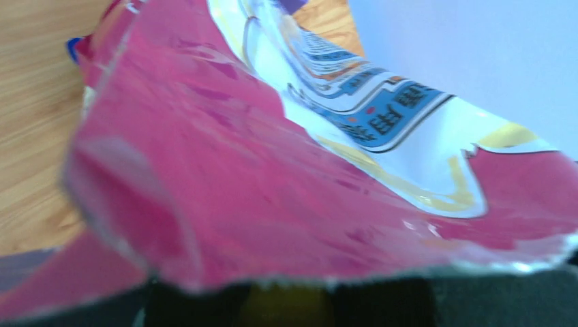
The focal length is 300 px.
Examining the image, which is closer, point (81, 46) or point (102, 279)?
point (102, 279)

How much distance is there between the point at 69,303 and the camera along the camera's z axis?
1.24 inches

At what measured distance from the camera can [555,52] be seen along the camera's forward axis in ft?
1.491

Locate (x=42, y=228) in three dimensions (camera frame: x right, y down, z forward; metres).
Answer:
(-0.201, 0.050, 0.233)

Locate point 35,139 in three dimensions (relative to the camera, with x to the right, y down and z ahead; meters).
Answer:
(-0.205, -0.021, 0.231)

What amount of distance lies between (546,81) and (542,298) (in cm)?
61.3

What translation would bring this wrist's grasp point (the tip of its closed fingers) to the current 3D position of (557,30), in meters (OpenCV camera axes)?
(0.398, -0.222, 0.291)

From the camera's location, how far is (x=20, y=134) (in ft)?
0.737

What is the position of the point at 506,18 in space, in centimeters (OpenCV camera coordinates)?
(33.9, -23.6, 46.5)

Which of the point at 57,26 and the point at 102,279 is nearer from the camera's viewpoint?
the point at 102,279

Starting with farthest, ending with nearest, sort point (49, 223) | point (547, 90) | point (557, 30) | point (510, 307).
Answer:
point (547, 90), point (557, 30), point (49, 223), point (510, 307)

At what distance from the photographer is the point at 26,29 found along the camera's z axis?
0.229 m

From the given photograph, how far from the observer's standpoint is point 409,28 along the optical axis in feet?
1.812

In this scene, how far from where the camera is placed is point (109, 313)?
0.030 m

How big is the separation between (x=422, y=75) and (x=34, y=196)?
0.618 m

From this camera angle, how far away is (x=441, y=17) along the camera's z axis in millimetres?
514

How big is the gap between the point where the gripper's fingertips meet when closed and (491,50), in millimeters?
533

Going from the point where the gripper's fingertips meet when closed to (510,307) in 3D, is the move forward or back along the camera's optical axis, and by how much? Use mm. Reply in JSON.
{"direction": "back", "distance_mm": 118}

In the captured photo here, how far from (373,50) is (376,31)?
0.036m

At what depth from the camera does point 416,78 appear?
0.599 meters

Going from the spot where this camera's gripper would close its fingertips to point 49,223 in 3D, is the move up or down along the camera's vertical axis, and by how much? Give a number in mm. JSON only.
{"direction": "down", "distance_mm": 29}

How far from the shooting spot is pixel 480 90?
544 millimetres

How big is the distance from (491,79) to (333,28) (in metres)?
0.297

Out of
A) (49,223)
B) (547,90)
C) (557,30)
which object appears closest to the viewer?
(49,223)

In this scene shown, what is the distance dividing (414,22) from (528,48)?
18.9cm

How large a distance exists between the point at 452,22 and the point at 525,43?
0.117 metres

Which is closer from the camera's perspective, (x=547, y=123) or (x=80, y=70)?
(x=80, y=70)
